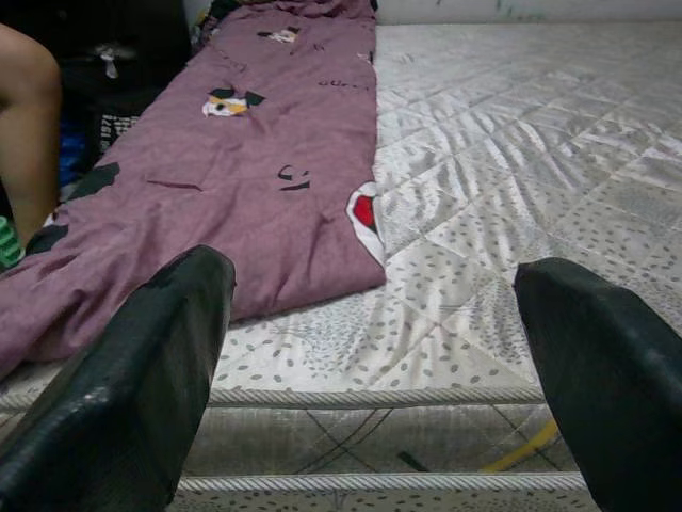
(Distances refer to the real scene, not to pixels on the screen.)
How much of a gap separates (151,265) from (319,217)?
0.162 meters

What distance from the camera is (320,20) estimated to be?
124.6cm

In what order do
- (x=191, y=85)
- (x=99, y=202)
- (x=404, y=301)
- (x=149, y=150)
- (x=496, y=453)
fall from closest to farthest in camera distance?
(x=496, y=453) → (x=404, y=301) → (x=99, y=202) → (x=149, y=150) → (x=191, y=85)

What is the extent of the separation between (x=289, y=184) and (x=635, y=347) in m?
0.501

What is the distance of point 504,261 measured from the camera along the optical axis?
46.2cm

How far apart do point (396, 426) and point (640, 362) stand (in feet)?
0.960

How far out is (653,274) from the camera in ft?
1.439

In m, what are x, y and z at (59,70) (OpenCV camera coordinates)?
(-0.582, -0.370, 0.898)

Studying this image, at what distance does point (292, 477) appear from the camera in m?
0.344

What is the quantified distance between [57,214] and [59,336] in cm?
24.6

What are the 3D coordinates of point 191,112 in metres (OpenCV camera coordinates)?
(-0.268, -0.246, 0.774)

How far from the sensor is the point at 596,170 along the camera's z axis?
2.013 ft

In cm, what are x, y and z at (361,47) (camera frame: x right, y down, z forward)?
(4.7, -48.6, 104.3)

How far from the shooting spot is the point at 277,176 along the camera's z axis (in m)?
0.560

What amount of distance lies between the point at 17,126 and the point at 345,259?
0.832 m

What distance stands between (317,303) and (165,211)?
0.566 feet

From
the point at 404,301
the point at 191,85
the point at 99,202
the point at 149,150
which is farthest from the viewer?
the point at 191,85

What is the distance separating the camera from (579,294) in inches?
3.03

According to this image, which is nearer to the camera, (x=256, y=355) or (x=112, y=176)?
(x=256, y=355)

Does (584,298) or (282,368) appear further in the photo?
(282,368)

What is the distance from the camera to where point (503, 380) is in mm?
346

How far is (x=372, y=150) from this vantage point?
0.648m

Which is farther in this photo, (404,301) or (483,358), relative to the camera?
(404,301)
